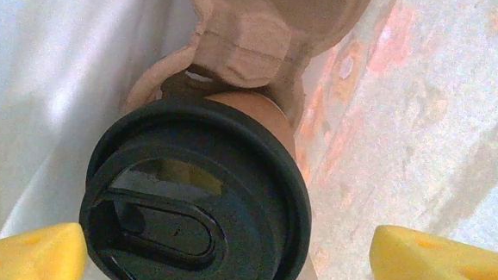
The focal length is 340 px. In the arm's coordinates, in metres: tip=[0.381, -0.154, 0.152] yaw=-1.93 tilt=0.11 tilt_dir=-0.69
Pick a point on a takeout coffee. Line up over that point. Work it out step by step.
Takeout coffee: at (196, 214)
Where the gripper would land: (225, 211)
Error right in the picture ≈ -0.010 m
Error up in the picture ≈ -0.003 m
Picture right, in the arm's axes = (cos(yaw), sin(yaw)) = (cos(-1.93), sin(-1.93)) = (-0.352, -0.936)
Picture up, in the arm's axes = (-sin(yaw), cos(yaw)) = (0.936, -0.352)
Move = error right × picture right + error up × picture up = -0.010 × (-0.352, -0.936) + (-0.003) × (0.936, -0.352) = (0.001, 0.010) m
New position = tip + move = (0.381, -0.154) + (0.001, 0.010) = (0.382, -0.144) m
Length of the move = √(0.001² + 0.010²) = 0.010 m
Lined up before the move (within 0.02 m)? 0.010 < 0.02, so yes
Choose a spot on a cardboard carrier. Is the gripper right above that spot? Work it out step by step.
Cardboard carrier: at (266, 7)
Where the gripper would land: (225, 211)
Error right in the picture ≈ 0.022 m
Error up in the picture ≈ 0.056 m
Picture right, in the arm's axes = (cos(yaw), sin(yaw)) = (cos(-1.93), sin(-1.93)) = (-0.352, -0.936)
Picture up, in the arm's axes = (-sin(yaw), cos(yaw)) = (0.936, -0.352)
Move = error right × picture right + error up × picture up = 0.022 × (-0.352, -0.936) + 0.056 × (0.936, -0.352) = (0.045, -0.040) m
New position = tip + move = (0.381, -0.154) + (0.045, -0.040) = (0.426, -0.194) m
Length of the move = √(0.045² + (-0.040)²) = 0.060 m
Lined up (within 0.02 m)? 0.060 ≥ 0.02, so no
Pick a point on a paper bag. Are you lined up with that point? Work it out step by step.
Paper bag: at (76, 42)
Where the gripper would land: (225, 211)
Error right in the picture ≈ -0.091 m
Error up in the picture ≈ 0.034 m
Picture right, in the arm's axes = (cos(yaw), sin(yaw)) = (cos(-1.93), sin(-1.93)) = (-0.352, -0.936)
Picture up, in the arm's axes = (-sin(yaw), cos(yaw)) = (0.936, -0.352)
Move = error right × picture right + error up × picture up = -0.091 × (-0.352, -0.936) + 0.034 × (0.936, -0.352) = (0.064, 0.073) m
New position = tip + move = (0.381, -0.154) + (0.064, 0.073) = (0.445, -0.081) m
Length of the move = √(0.064² + 0.073²) = 0.097 m
Lined up (within 0.02 m)? 0.097 ≥ 0.02, so no
